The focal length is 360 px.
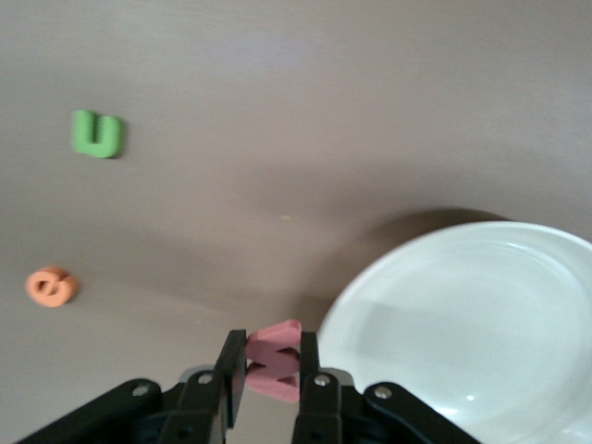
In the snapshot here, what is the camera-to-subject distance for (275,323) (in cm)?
23.6

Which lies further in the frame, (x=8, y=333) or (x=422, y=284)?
(x=8, y=333)

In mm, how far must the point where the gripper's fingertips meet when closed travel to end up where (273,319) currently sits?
72

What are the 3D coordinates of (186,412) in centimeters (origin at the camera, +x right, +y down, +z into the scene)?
(-3.1, 5.2, 9.8)

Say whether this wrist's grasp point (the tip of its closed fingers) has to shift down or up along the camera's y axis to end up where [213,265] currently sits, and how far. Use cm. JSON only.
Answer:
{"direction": "up", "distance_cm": 3.3}

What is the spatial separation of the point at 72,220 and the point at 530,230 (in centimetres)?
26.6

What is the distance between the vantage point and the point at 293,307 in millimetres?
232

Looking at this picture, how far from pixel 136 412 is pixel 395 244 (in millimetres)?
162

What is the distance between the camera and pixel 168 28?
0.614 ft

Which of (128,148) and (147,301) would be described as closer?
(128,148)

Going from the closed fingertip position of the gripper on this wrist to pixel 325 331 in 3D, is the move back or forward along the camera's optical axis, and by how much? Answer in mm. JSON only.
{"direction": "forward", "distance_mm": 43}

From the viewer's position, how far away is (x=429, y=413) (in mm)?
100

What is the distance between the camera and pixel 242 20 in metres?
0.185

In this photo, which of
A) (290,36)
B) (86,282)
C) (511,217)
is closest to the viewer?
(290,36)

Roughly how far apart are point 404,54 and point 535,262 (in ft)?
0.463

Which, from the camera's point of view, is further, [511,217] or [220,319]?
[220,319]

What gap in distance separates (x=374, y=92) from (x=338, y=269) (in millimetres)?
106

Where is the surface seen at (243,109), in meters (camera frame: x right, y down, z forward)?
(-0.030, -0.063, 0.198)

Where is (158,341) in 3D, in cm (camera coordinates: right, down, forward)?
(-9.6, 8.1, 24.4)

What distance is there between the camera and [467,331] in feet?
0.749

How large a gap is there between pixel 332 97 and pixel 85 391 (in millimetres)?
267

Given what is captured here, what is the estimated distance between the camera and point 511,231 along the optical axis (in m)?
0.192

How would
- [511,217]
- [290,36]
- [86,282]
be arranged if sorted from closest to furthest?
[290,36], [511,217], [86,282]

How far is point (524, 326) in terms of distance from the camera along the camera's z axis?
0.226 m

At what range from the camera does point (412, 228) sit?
0.703 ft

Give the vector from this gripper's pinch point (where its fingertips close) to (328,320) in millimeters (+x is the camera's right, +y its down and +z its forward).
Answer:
(28, -4, 41)

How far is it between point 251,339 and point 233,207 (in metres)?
0.088
